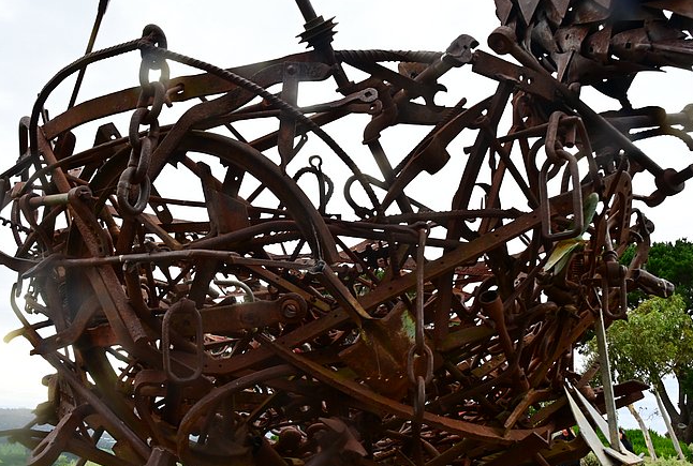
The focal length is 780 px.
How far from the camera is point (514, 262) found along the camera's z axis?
2.62 metres

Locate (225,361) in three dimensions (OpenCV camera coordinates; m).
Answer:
(-0.37, 0.40, 2.44)

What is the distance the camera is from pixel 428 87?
7.88 ft

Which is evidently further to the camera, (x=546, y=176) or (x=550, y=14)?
(x=550, y=14)

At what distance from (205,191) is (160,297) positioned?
85 centimetres

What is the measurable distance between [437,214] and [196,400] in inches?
38.5

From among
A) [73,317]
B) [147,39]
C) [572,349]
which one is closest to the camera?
[147,39]

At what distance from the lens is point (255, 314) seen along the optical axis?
2296 millimetres

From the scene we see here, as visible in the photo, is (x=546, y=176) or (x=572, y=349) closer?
(x=546, y=176)

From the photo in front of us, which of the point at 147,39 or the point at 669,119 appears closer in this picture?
the point at 147,39

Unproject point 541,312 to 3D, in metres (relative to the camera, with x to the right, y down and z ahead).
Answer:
(0.67, 0.27, 2.70)

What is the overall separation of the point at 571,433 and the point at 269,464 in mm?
1789

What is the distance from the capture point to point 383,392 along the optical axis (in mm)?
2432

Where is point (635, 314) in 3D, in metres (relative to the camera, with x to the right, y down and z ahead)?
(3.75, 1.05, 10.21)

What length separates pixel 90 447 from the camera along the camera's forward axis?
2725 mm

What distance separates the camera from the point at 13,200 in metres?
2.68

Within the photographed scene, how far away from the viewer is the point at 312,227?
7.45 ft

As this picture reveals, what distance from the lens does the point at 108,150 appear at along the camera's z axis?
253cm

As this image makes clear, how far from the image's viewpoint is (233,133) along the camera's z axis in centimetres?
283

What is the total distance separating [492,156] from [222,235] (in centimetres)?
99

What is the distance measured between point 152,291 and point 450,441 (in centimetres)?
144

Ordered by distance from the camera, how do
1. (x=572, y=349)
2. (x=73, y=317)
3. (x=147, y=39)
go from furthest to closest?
(x=572, y=349) → (x=73, y=317) → (x=147, y=39)

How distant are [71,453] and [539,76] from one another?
204 cm
